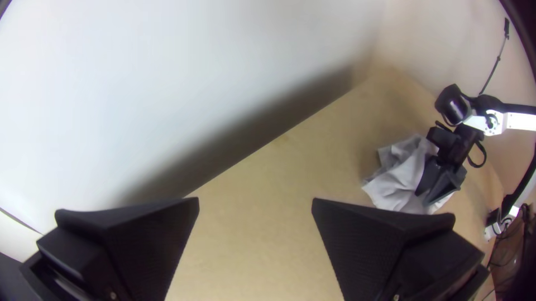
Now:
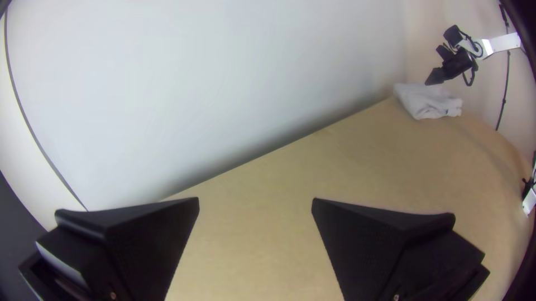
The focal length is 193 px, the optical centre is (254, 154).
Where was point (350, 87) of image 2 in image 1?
[314, 60]
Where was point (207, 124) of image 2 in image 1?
[141, 131]
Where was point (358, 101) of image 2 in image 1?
[321, 74]
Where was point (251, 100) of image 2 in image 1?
[191, 92]
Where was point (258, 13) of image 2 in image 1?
out of view
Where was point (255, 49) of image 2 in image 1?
[194, 26]
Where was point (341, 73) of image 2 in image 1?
[306, 45]
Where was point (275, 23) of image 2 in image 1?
out of view
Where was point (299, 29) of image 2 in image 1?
out of view
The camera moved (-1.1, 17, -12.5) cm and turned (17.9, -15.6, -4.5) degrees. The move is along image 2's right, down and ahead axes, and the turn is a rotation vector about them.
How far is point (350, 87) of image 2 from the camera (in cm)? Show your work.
Same point in image 1: (314, 60)
Lens distortion: too large to triangulate
Depth ≈ 73.4 cm
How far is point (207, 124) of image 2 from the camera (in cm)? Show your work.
Same point in image 1: (141, 131)
Lens distortion: too large to triangulate
Depth ≈ 62.6 cm
